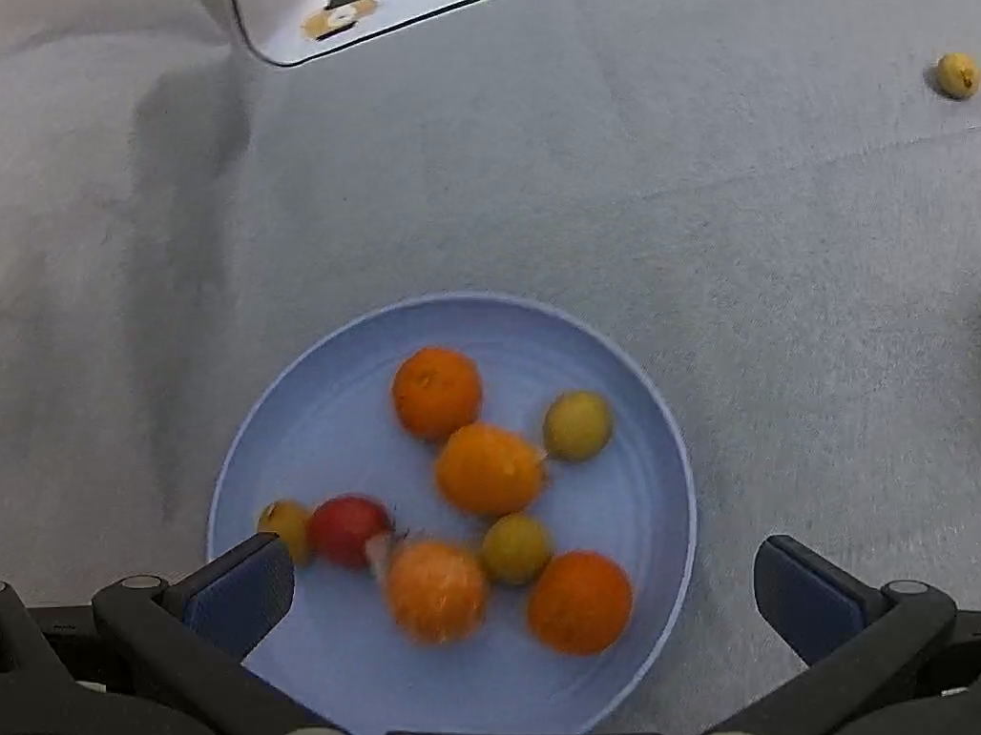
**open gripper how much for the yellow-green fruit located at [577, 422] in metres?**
about 0.027 metres

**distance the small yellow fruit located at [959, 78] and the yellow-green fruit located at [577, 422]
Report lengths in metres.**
about 0.294 metres

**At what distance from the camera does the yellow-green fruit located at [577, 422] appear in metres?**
about 0.274 metres

